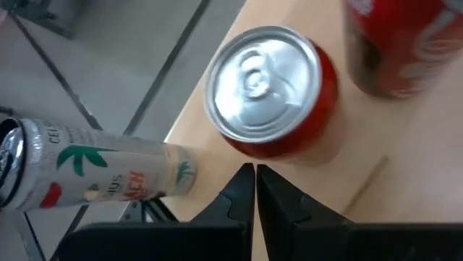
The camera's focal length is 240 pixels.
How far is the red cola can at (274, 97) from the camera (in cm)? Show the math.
True size ≈ 7.8 cm
Endpoints: (270, 158), (279, 26)
Size in pixels = √((279 - 270)² + (158 - 26)²) = 132 px
Distance from the camera = focal length · true size / size in pixels = 240 · 7.8 / 132 = 14.2 cm
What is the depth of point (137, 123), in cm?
164.0
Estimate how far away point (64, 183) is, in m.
0.140
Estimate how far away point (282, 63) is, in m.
0.133
